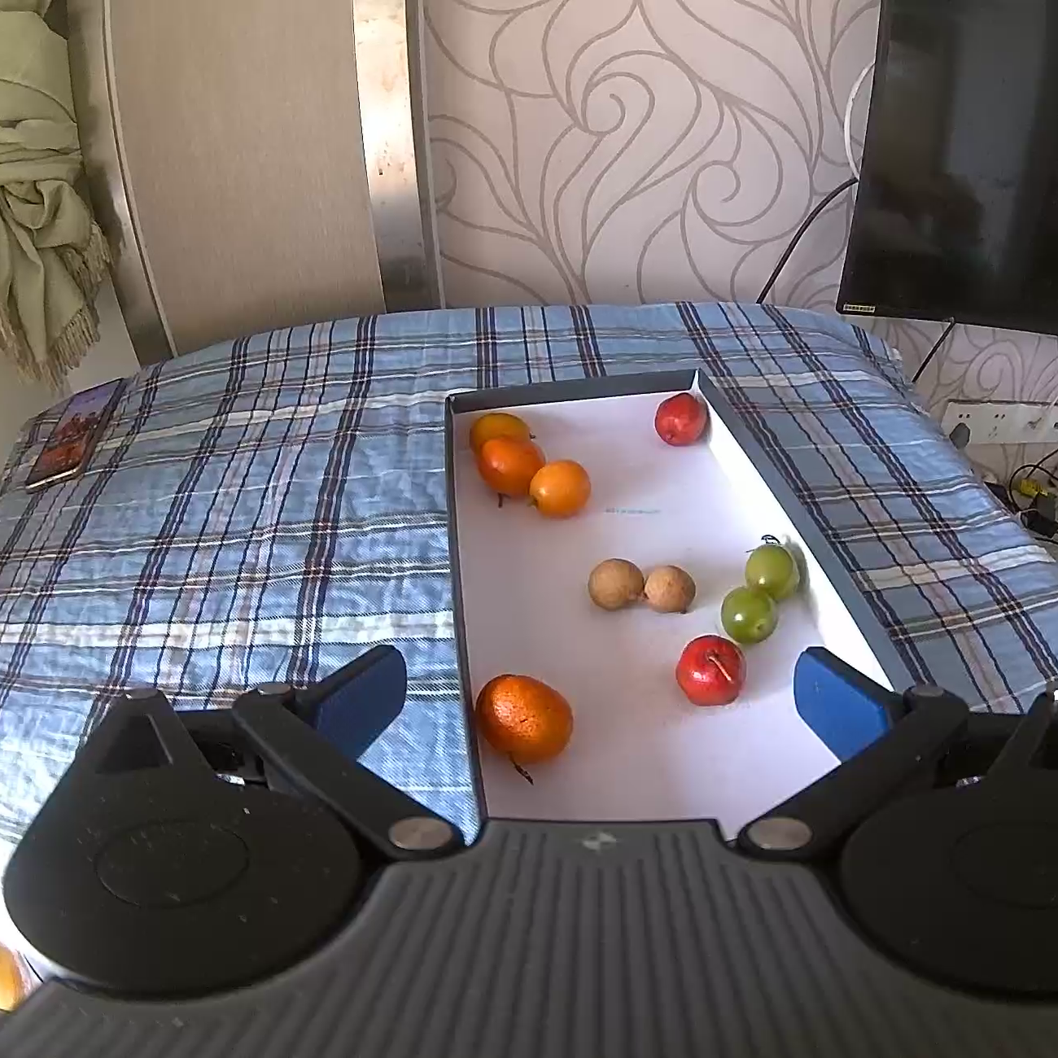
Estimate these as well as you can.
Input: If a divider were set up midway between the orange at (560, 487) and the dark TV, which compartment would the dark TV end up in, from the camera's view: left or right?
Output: right
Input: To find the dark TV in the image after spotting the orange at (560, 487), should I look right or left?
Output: right
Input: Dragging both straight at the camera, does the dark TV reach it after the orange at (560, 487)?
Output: yes
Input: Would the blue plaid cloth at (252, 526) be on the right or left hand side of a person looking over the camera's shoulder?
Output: left
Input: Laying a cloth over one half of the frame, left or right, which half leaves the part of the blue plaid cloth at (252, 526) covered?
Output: left
